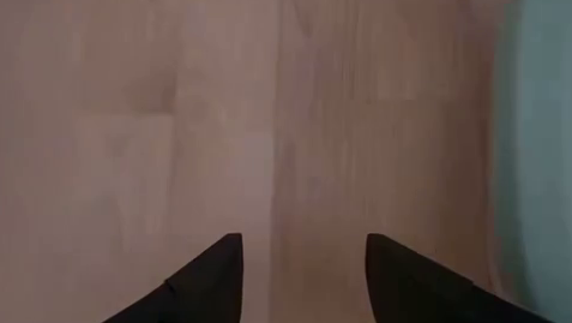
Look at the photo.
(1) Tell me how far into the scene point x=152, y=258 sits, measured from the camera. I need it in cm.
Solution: Approximately 15.1 cm.
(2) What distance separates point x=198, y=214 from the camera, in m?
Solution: Approximately 0.156 m.
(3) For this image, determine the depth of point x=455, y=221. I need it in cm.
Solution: Approximately 15.8 cm.
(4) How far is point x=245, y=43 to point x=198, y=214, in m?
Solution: Approximately 0.077 m.
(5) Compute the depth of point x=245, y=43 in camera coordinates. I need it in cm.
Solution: Approximately 17.4 cm.
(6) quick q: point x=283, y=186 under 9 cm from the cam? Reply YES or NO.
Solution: NO.
